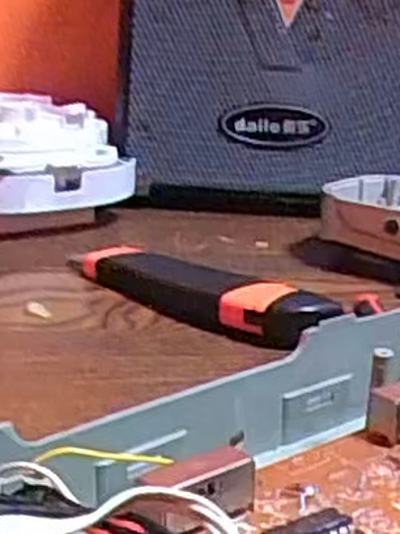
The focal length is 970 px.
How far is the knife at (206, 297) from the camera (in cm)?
47.6
